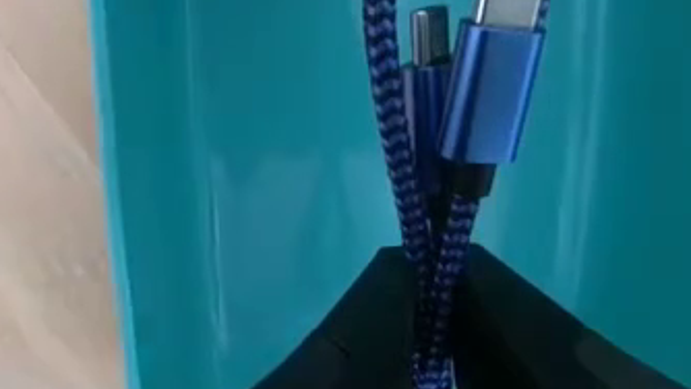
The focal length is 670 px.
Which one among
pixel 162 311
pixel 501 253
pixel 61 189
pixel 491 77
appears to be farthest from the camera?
pixel 501 253

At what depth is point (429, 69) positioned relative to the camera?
88 millimetres

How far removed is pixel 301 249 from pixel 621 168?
0.305 ft

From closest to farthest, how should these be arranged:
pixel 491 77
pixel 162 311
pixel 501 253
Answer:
pixel 491 77 → pixel 162 311 → pixel 501 253

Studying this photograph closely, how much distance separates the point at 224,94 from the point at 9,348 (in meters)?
0.093

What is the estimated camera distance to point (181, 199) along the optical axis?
6.65 inches

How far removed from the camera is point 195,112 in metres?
0.173

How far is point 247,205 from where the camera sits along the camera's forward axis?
0.184 meters

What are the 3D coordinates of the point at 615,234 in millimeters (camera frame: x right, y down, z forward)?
(78, 12, 192)

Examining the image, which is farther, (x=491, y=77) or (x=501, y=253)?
(x=501, y=253)

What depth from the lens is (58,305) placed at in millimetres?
186

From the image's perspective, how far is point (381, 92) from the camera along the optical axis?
8.7 cm

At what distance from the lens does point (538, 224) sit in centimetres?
20.0

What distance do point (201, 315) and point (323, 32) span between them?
0.274 feet

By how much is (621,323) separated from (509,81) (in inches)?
5.34

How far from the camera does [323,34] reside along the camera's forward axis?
0.570 feet

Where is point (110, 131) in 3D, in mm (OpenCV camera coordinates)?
(-43, -12, 123)

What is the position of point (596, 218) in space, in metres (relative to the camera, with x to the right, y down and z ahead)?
(0.074, 0.007, 0.197)

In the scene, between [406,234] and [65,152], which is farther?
[65,152]

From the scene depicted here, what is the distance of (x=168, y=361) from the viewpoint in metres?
0.157

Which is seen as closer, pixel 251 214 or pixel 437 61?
pixel 437 61

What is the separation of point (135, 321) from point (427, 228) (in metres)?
0.071
